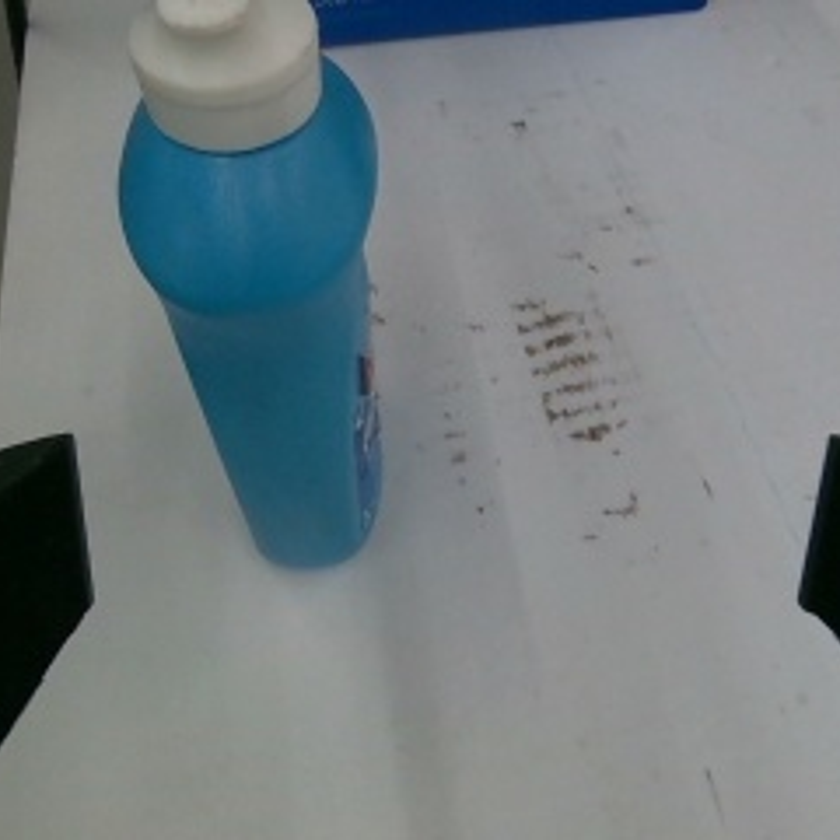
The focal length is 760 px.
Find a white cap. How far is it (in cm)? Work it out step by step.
Position in the image: (222, 54)
Opposite edges: (138, 75), (320, 75)
Size in the image = 320 - 138 = 182 px
Physical size ~ 3.1 cm
Distance from the camera = focal length * physical size / size in the image = 760 * 3.1 / 182 = 12.9 cm
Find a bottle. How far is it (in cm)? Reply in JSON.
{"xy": [246, 148], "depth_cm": 13.4}
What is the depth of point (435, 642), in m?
0.263
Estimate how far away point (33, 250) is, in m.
0.353
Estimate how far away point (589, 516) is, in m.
0.285
